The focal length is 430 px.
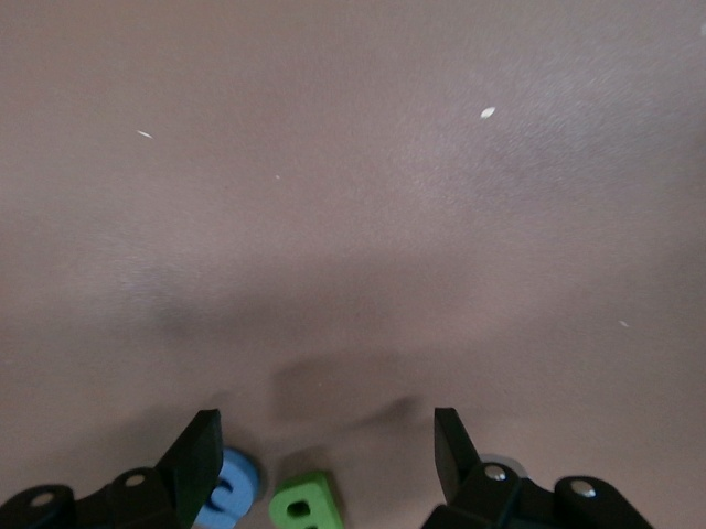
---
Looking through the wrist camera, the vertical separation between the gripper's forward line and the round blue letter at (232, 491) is 0.034 m down.
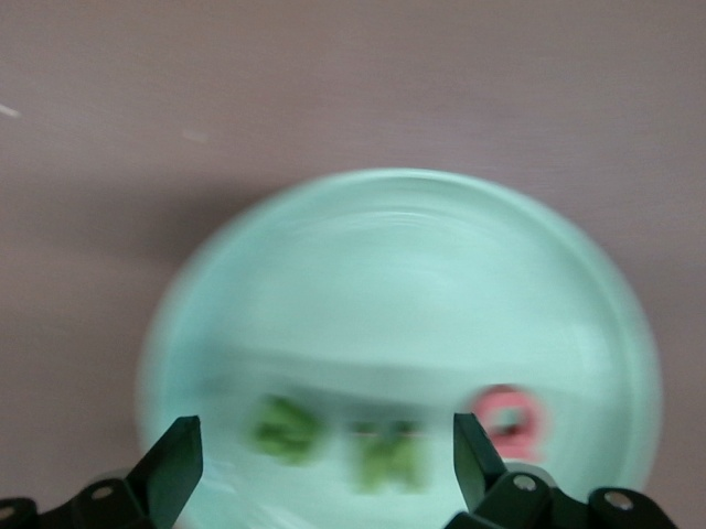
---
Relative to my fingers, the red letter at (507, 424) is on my right.
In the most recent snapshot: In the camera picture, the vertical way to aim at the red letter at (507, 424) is down.
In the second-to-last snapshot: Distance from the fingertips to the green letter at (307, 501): 0.044 m.
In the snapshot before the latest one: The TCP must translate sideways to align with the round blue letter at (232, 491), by 0.040 m left.
